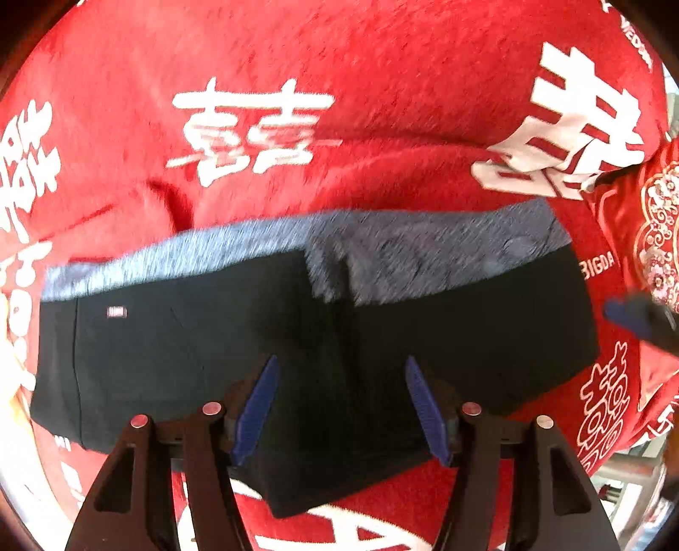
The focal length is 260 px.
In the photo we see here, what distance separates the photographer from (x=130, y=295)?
0.187 m

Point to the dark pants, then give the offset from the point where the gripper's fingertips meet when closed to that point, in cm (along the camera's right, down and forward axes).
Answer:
(254,339), offset (-6.4, 0.4, 5.7)

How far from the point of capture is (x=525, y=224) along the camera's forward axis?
0.231 metres

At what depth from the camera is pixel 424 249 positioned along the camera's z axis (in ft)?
0.704

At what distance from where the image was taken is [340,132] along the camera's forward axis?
206mm

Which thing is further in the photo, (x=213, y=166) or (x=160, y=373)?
(x=213, y=166)

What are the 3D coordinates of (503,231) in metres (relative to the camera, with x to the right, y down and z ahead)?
(0.169, -0.059, 0.227)

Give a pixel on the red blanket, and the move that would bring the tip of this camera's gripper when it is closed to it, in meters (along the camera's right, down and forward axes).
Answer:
[339, 63], offset (0.000, -0.205, 0.013)

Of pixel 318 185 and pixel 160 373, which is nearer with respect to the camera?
pixel 160 373

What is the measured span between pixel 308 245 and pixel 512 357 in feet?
0.663

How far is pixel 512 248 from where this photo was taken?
22.3cm

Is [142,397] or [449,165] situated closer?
[142,397]

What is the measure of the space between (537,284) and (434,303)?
126 millimetres

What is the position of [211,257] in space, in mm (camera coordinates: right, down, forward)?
(-110, -26, 205)

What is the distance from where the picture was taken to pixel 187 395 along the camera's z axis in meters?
0.168

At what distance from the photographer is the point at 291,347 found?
186 millimetres

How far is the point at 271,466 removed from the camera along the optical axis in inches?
6.06

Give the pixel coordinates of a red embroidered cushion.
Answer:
[654, 233]

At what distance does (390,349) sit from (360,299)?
0.146 feet

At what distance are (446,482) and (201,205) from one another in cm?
36.4
